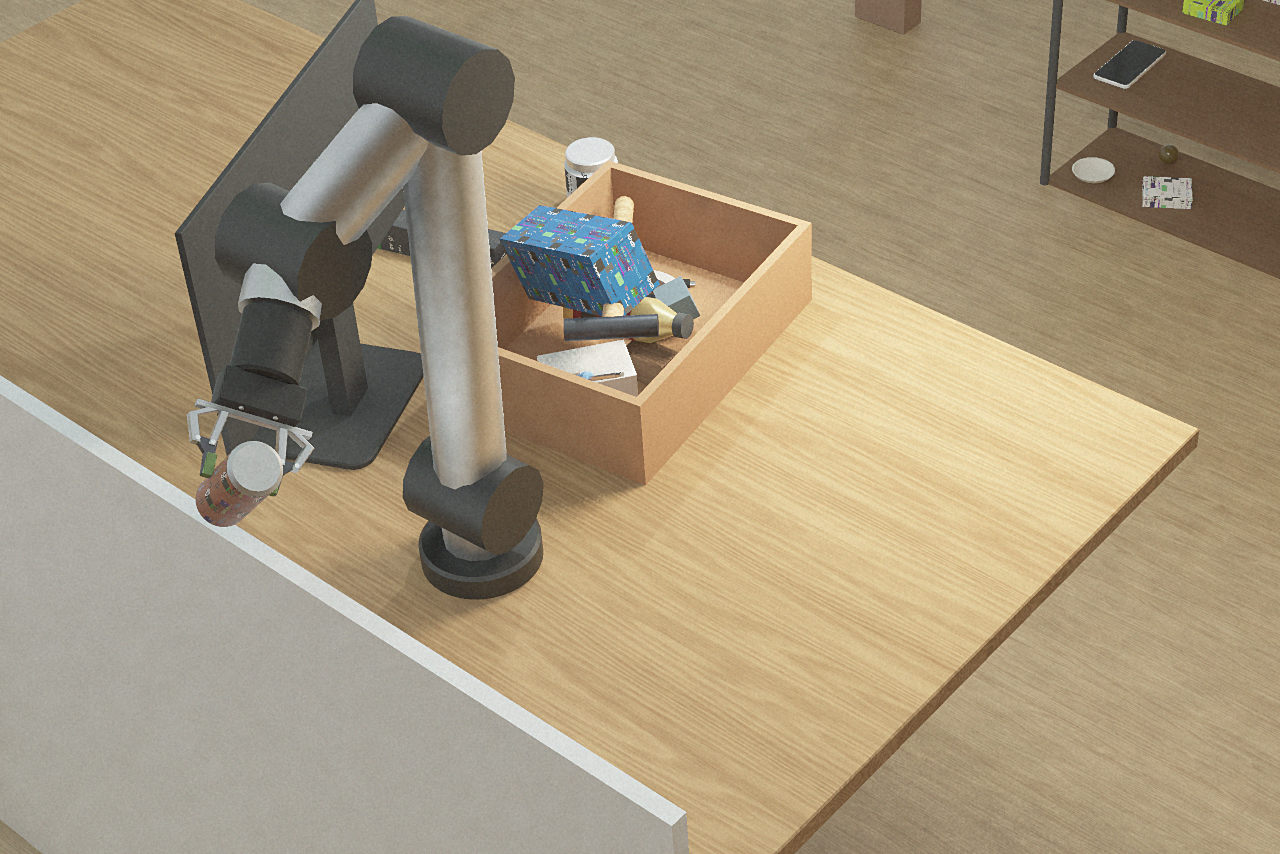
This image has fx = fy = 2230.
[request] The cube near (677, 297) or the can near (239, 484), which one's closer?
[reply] The can.
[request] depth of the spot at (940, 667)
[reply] Approximately 2.35 m.
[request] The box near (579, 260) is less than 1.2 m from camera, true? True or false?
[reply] False
